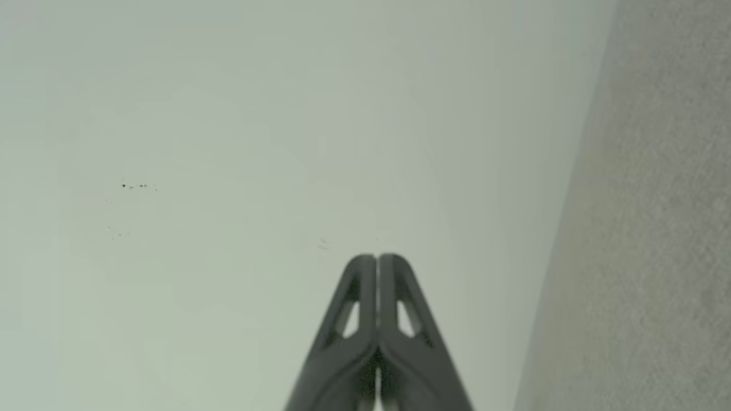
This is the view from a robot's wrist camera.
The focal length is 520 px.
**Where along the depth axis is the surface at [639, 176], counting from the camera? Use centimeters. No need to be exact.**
Maybe 27 centimeters.

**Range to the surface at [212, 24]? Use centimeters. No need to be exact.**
Its depth is about 58 centimeters.

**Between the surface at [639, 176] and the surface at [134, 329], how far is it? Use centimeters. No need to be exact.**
roughly 72 centimeters

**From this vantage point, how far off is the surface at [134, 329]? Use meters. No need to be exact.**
Roughly 0.76 meters.

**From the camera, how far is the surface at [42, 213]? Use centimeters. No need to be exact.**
It's roughly 68 centimeters from the lens.

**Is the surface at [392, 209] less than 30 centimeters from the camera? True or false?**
false

